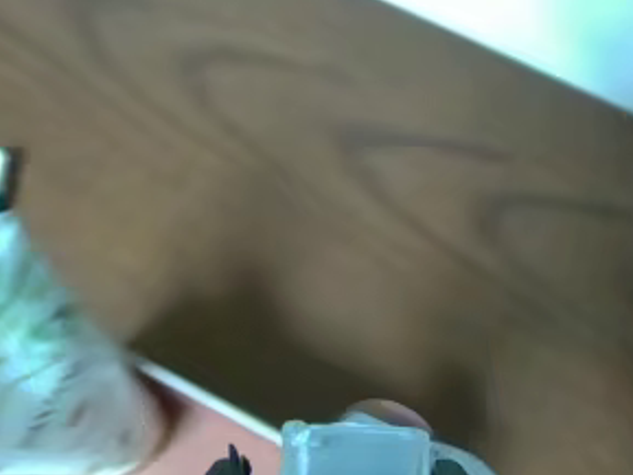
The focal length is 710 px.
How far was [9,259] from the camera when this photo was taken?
19.0 centimetres

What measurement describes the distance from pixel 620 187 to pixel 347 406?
0.208 m

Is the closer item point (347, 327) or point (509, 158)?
point (347, 327)

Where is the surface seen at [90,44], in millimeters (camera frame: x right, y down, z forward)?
(-140, -120, 450)

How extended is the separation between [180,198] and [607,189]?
251 mm

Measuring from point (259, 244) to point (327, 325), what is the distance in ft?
0.198

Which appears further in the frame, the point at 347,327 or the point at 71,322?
the point at 347,327

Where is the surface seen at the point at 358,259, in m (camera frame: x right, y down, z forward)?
(0.024, 0.013, 0.400)

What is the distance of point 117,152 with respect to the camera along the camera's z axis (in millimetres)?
424

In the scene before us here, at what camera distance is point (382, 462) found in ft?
0.297

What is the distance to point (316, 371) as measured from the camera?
377 millimetres

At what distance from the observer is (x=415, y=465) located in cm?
9.0

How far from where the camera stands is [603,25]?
0.385 metres

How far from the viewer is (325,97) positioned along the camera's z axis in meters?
0.437

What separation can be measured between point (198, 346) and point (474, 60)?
0.802 feet

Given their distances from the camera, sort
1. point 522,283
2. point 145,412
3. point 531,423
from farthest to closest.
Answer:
point 522,283
point 531,423
point 145,412

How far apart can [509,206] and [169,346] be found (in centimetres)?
20.8

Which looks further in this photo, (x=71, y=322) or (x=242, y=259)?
(x=242, y=259)

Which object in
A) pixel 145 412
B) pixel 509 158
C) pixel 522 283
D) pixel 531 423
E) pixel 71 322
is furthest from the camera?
pixel 509 158

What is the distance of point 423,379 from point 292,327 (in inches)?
2.99

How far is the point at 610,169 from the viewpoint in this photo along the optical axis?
0.421 meters

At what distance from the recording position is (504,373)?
37.7 cm

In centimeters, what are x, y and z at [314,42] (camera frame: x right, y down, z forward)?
(-0.1, -12.3, 45.2)
